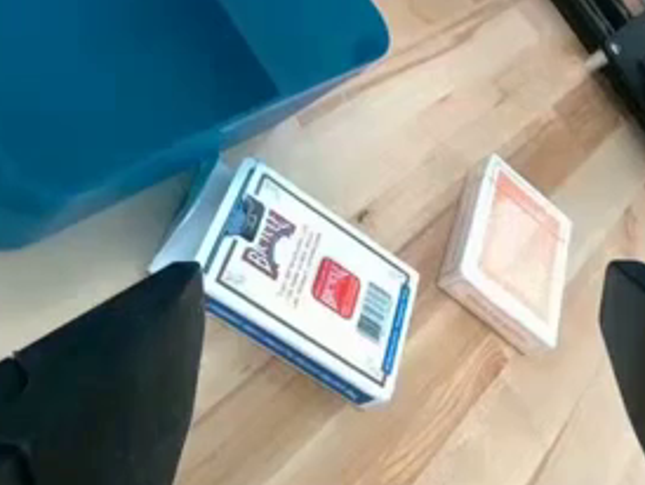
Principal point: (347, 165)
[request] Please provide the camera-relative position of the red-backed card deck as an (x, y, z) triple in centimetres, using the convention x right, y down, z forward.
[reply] (8.8, 4.6, 39.8)
